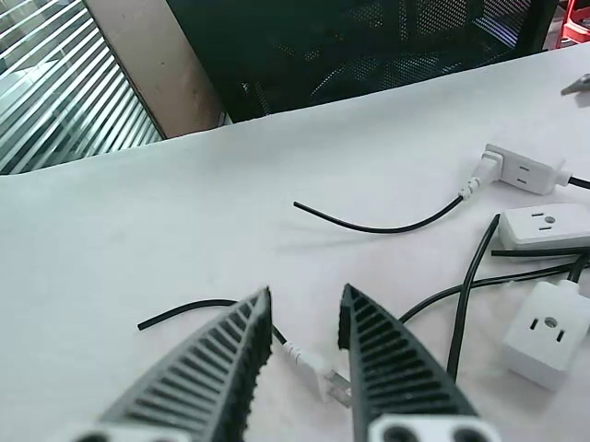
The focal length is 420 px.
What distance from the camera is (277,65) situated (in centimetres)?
59.1

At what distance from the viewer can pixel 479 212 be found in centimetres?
29.5

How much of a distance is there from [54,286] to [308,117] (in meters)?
0.29

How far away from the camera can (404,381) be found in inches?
3.60

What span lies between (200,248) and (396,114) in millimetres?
232

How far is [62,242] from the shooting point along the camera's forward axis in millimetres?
399

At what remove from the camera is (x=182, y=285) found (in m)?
0.32

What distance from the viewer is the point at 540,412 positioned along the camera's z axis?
196 mm

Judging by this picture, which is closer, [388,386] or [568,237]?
[388,386]

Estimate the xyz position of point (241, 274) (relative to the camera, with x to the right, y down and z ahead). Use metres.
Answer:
(-0.041, 0.039, 0.308)

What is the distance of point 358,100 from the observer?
1.488ft

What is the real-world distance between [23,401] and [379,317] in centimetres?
27.4

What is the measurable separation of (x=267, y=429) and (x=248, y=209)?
0.620ft

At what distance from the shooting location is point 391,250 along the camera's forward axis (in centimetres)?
29.0

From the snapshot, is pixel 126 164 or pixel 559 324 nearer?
pixel 559 324

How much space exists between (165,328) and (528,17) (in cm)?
59.3

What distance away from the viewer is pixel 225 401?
0.09 metres

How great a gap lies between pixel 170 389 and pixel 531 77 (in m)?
0.44

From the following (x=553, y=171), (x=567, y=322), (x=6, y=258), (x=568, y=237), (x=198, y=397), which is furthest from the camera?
(x=6, y=258)

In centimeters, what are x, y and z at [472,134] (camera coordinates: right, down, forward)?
(15.2, -7.5, 36.0)

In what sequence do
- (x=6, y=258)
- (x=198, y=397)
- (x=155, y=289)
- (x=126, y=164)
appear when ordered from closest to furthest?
(x=198, y=397)
(x=155, y=289)
(x=6, y=258)
(x=126, y=164)

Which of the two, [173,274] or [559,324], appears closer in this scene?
[559,324]

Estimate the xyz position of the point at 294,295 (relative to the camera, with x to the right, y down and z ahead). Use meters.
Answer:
(-0.001, 0.050, 0.282)
